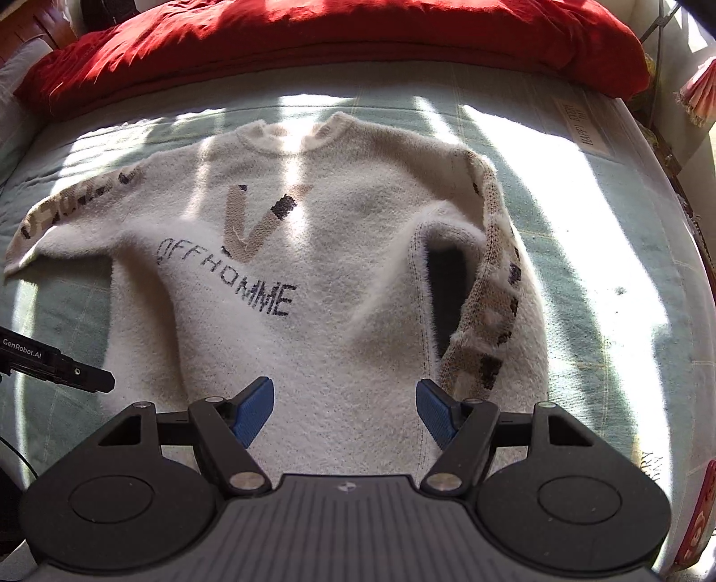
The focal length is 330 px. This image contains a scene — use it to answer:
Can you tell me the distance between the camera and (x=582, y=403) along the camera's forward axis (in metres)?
0.27

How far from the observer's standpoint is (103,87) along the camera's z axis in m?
0.54

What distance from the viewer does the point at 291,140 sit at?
40.7cm

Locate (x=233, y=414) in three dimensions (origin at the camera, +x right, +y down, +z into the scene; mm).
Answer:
(-35, 33, 95)

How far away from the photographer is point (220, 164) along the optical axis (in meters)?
0.40

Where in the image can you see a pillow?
(14, 72)

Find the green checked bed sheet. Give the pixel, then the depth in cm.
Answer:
(595, 250), 33.3 cm

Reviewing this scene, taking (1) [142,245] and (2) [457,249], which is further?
(1) [142,245]

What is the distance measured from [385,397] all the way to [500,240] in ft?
0.54

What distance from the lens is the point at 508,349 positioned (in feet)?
0.83

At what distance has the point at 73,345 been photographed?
33.0 cm

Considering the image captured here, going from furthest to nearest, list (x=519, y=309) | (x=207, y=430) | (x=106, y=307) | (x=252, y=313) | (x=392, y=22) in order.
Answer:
(x=392, y=22), (x=106, y=307), (x=252, y=313), (x=519, y=309), (x=207, y=430)

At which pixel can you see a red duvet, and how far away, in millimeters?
[313, 40], 489 millimeters

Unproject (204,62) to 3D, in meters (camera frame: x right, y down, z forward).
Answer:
(-0.306, -0.527, 0.524)

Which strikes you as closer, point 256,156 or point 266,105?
point 256,156

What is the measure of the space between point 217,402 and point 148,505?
0.05 m

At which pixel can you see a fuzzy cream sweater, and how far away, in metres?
[339, 286], 0.315 metres

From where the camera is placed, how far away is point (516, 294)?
0.838 feet

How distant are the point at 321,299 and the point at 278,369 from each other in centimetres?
7.6

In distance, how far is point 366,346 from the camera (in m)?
0.29

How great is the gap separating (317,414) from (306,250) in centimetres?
16.2
